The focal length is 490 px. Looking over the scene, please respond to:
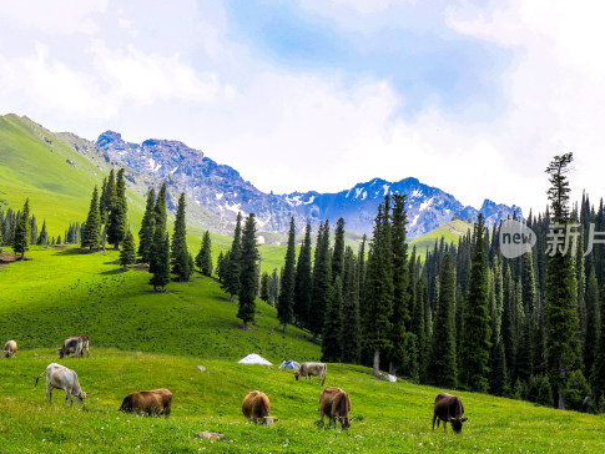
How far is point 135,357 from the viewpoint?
137 feet

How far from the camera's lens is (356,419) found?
3031cm

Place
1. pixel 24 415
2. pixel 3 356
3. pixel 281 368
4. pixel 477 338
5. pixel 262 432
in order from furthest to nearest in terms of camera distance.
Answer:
1. pixel 477 338
2. pixel 281 368
3. pixel 3 356
4. pixel 262 432
5. pixel 24 415

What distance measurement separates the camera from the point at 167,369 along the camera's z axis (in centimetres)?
3759

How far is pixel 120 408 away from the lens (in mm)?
23278

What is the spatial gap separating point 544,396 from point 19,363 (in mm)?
72415

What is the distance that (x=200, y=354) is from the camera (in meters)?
75.8

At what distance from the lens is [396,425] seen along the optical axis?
28210 millimetres

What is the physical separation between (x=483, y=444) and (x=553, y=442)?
5.06m

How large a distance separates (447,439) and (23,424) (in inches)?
682

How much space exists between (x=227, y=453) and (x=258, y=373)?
2790cm

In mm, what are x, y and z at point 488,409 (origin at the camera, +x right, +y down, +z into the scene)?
(17073, 17011, 45507)

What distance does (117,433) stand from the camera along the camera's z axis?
671 inches

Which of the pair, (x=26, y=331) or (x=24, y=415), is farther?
(x=26, y=331)

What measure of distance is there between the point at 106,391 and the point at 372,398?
2328 cm

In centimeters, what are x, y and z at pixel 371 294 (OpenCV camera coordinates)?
(1003, 1029, 7272)

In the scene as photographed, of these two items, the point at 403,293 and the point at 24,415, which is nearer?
the point at 24,415

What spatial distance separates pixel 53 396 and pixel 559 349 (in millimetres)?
54398

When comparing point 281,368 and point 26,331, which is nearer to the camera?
point 281,368

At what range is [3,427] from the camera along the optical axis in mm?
15288

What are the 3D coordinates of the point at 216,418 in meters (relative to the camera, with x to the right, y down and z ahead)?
(-4.69, 10.39, 25.73)

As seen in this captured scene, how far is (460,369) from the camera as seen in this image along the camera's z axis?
73668 mm

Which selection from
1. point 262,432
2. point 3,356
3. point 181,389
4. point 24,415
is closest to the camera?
point 24,415
